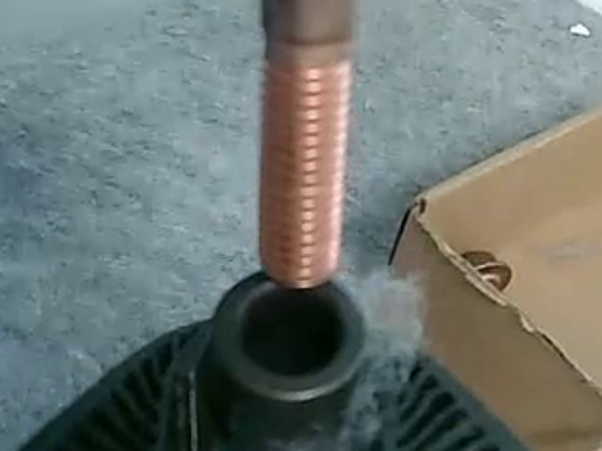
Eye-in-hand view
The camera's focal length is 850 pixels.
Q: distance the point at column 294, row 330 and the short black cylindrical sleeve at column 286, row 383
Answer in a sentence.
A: A string stretched from the point at column 294, row 330 to the short black cylindrical sleeve at column 286, row 383 would measure 0.012 meters.
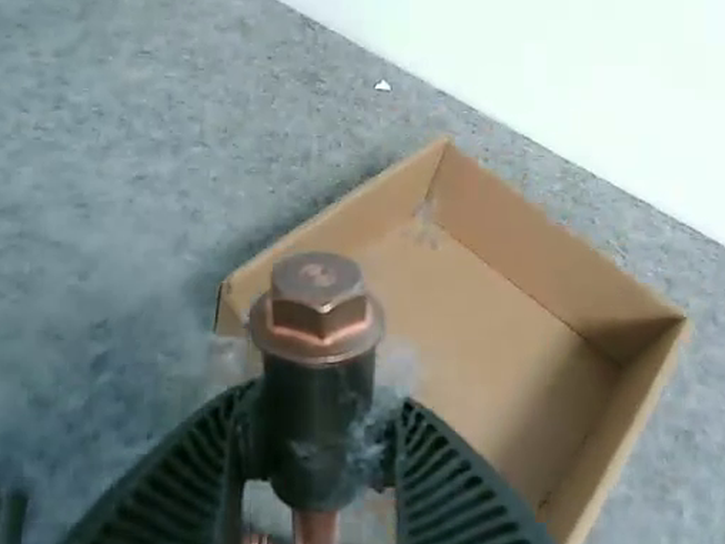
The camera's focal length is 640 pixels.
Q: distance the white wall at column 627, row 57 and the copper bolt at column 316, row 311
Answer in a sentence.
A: A string stretched from the white wall at column 627, row 57 to the copper bolt at column 316, row 311 would measure 0.369 meters.
